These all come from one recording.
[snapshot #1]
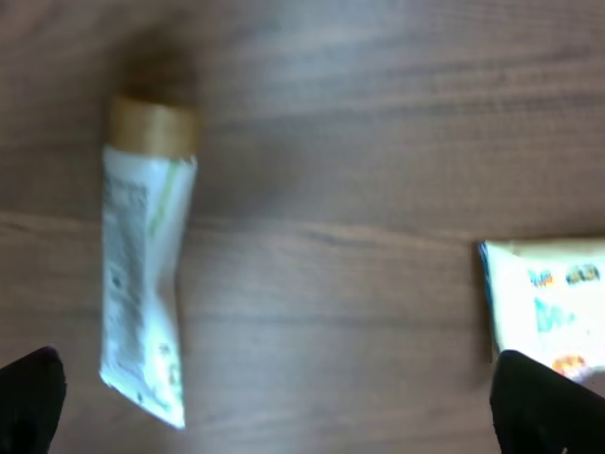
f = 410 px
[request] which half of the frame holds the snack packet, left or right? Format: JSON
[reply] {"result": "right"}
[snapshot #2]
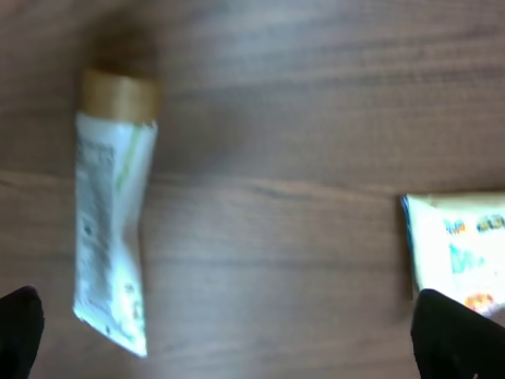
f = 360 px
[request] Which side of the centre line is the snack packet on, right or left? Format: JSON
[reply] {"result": "right"}
